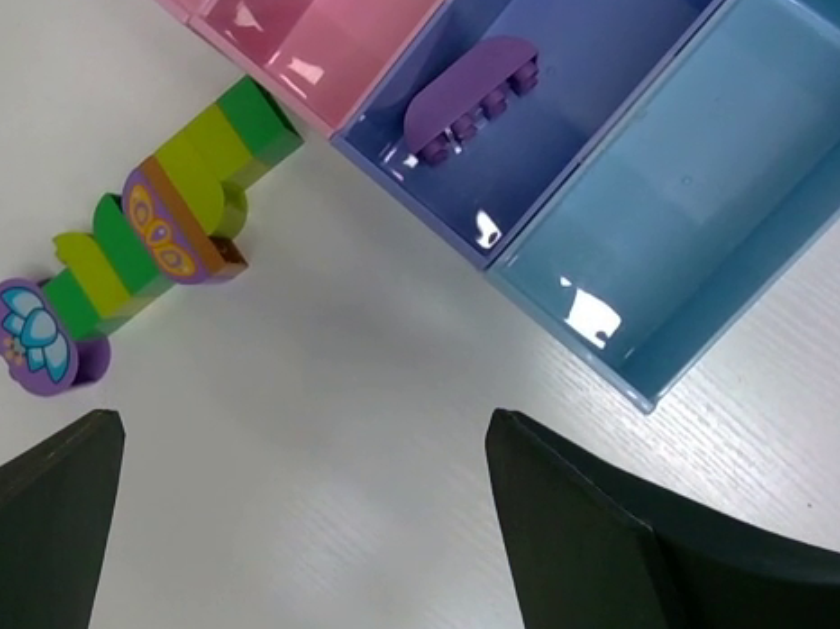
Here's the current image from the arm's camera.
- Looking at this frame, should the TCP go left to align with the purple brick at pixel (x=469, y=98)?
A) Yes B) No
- B
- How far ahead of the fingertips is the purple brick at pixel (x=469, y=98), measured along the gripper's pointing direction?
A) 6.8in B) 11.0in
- A
